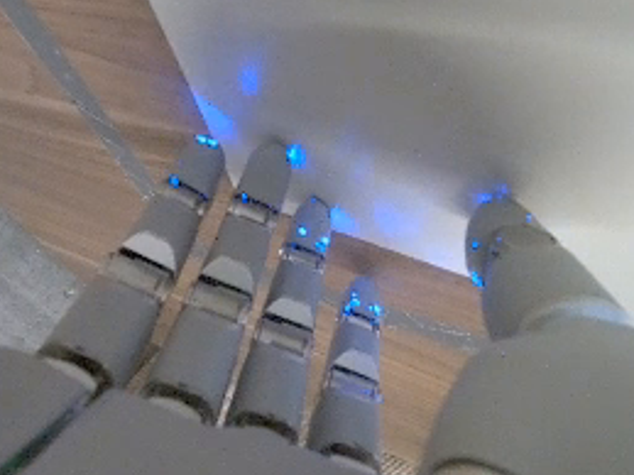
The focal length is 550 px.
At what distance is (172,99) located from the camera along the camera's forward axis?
0.19m

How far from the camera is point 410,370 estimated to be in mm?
276

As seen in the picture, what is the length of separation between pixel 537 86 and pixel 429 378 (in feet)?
0.61

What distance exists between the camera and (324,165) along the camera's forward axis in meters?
0.16

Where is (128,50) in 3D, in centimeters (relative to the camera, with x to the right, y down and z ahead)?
(-6.1, -5.5, 18.3)

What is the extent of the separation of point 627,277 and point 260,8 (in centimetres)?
10.5

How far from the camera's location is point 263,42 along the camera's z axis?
0.14 meters

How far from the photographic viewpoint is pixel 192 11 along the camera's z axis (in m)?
0.15

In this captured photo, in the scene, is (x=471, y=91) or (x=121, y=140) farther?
(x=121, y=140)

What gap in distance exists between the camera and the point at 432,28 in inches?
4.38

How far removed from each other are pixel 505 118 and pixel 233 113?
82 millimetres

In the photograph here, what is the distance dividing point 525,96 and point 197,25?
8.8 centimetres

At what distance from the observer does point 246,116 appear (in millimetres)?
162

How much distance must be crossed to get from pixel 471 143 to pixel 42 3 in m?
0.15

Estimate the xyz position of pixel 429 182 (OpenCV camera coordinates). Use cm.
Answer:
(2.8, -1.2, 14.1)

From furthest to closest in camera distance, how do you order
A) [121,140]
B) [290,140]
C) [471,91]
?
[121,140]
[290,140]
[471,91]

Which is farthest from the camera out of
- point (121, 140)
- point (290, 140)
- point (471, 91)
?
point (121, 140)

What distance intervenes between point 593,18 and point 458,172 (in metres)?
0.05

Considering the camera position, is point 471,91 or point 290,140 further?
point 290,140

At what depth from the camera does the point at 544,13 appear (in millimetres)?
97

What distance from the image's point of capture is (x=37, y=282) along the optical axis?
458 mm

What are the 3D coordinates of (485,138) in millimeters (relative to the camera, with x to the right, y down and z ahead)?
(36, -19, 122)
